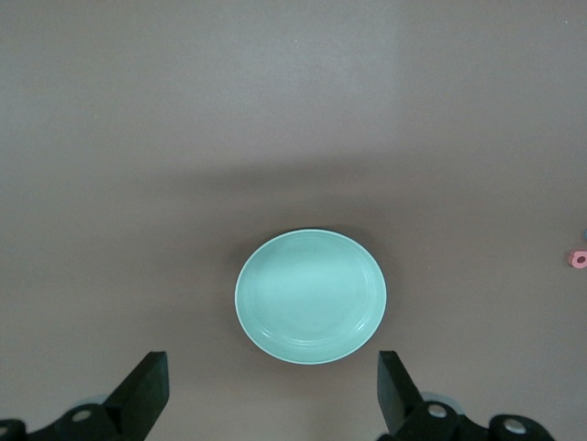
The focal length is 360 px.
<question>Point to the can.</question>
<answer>I can't answer that: there isn't a can in the photo.</answer>
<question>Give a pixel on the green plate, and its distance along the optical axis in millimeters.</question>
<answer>(311, 296), 485 millimeters</answer>
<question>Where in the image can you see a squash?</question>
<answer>I can't spot any squash.</answer>
